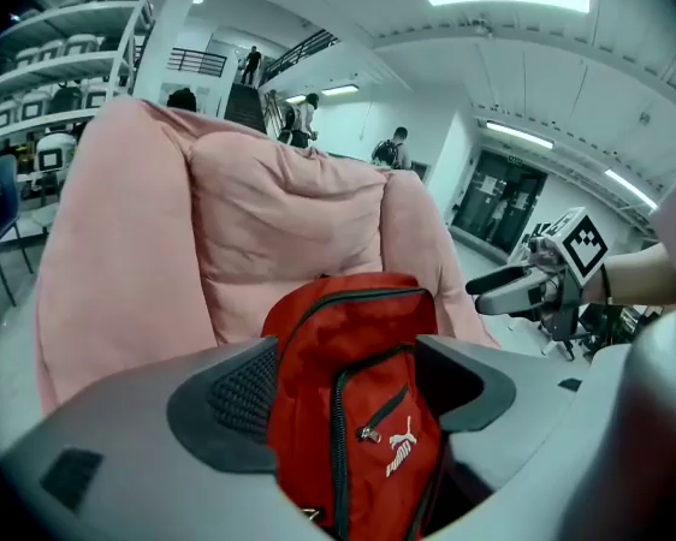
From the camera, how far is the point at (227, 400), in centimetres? About 5.2 cm
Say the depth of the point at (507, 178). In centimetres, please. About 313.1 cm
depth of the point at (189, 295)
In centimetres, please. About 16.5 cm
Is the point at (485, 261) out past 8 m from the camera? No
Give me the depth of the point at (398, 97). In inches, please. About 100.7 in
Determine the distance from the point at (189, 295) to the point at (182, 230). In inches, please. About 2.7 in
